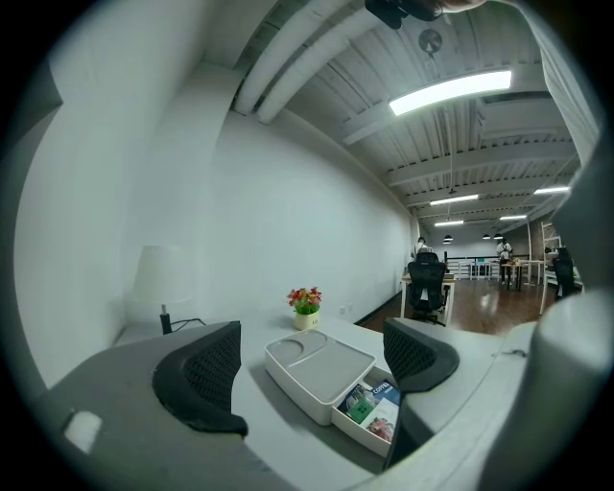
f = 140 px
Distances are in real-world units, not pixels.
Between the spot at pixel (354, 233) and the spot at pixel (306, 234), the distance is 89 cm.
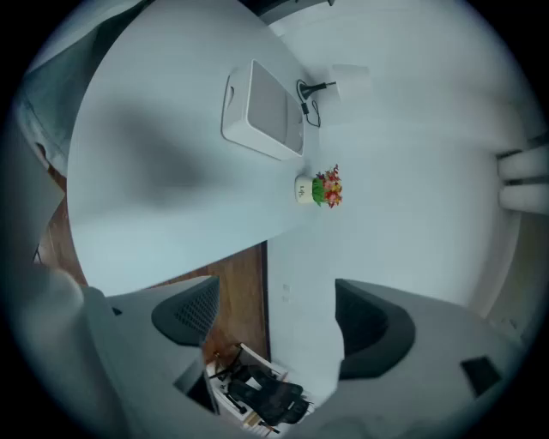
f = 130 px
Between the spot at pixel (320, 272) and the spot at pixel (317, 330), the distance is 86 cm.
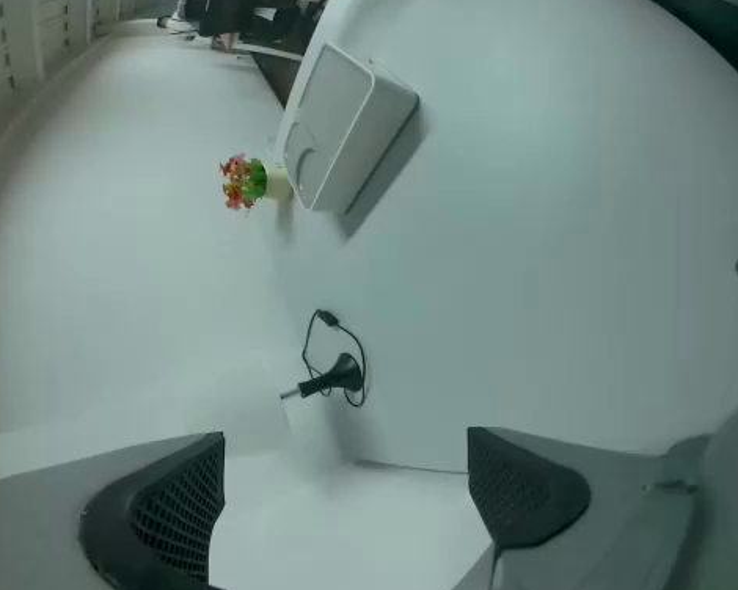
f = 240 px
Between the spot at pixel (487, 328) and the spot at pixel (291, 529), the distance is 55 cm.
